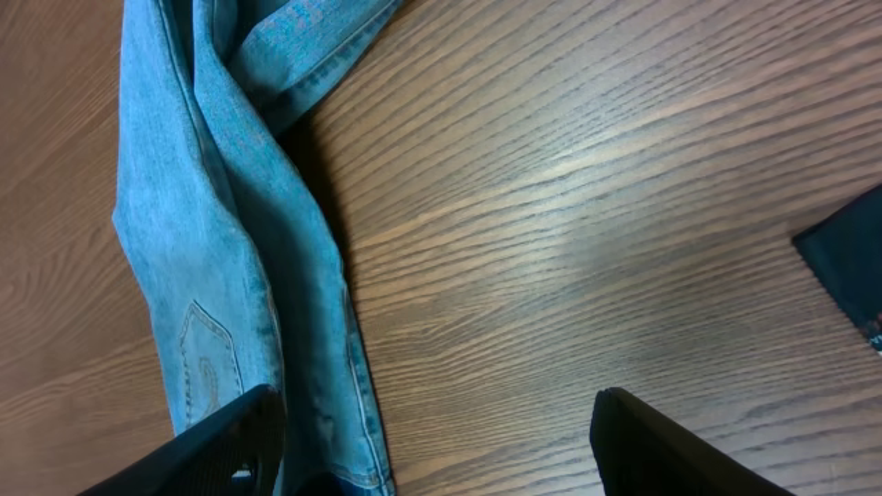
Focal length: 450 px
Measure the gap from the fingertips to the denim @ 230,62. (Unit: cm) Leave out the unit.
26.0
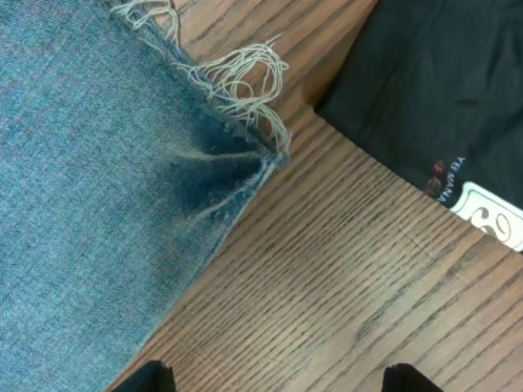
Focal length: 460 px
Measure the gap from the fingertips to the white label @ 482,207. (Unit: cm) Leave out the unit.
12.0
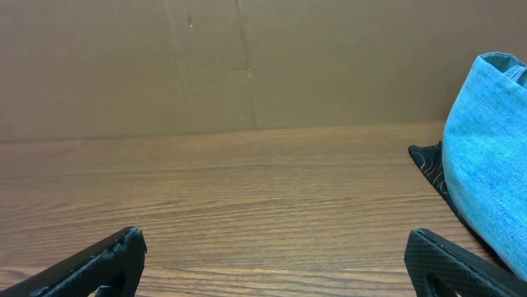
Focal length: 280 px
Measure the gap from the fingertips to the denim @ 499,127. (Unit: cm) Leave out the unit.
37.8
